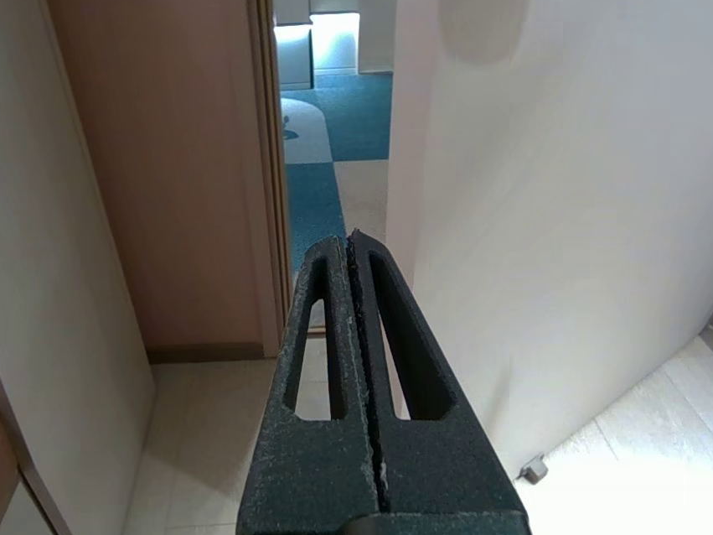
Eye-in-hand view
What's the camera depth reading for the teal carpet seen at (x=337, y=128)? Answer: 230.0 centimeters.
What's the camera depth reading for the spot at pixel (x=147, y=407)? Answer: 102.8 centimeters.
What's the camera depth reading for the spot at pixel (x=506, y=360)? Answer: 70.3 centimeters.
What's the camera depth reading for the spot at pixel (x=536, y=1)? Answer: 43.6 centimeters.
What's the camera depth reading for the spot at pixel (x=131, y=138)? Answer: 87.9 centimeters.
